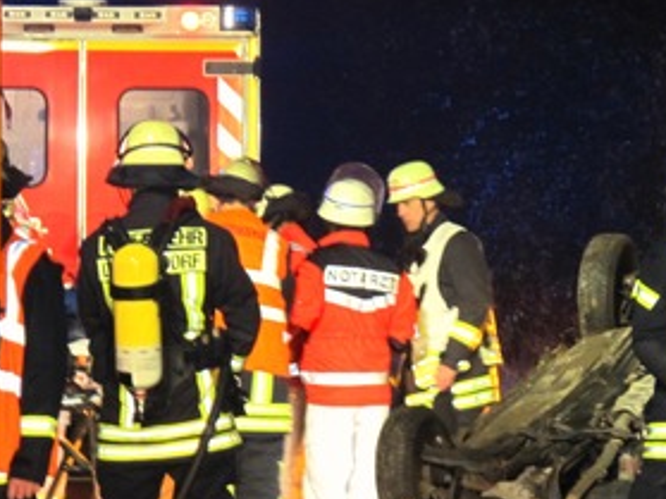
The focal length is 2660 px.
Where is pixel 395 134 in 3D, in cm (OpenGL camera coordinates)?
(93, 172, -3992)

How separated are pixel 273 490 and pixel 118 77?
5.31 m

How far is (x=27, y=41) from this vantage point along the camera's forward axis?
16712mm

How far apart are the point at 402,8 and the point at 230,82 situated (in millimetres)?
21623

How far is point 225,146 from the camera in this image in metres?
16.2

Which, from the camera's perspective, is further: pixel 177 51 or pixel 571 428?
pixel 177 51

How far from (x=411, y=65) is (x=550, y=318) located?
1096cm

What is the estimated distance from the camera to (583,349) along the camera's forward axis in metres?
11.9

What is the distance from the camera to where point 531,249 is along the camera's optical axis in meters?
29.1

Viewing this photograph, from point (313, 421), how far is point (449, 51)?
72.1 feet

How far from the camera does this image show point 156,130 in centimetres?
877

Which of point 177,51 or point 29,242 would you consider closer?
point 29,242

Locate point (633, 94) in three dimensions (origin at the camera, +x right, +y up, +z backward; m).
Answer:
(3.15, 1.63, -27.80)

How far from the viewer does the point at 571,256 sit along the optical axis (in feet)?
94.1

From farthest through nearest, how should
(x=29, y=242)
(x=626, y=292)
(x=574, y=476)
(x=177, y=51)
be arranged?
(x=177, y=51) > (x=626, y=292) > (x=574, y=476) > (x=29, y=242)

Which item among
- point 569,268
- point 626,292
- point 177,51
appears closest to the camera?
point 626,292

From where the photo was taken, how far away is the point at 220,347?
8725mm

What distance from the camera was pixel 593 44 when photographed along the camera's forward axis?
95.0ft

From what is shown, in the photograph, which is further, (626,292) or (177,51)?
(177,51)

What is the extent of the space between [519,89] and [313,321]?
58.0 feet

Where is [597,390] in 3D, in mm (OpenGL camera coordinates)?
(1131, -601, -11300)

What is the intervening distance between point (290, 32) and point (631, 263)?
3087 cm

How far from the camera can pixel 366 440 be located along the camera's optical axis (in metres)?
12.1
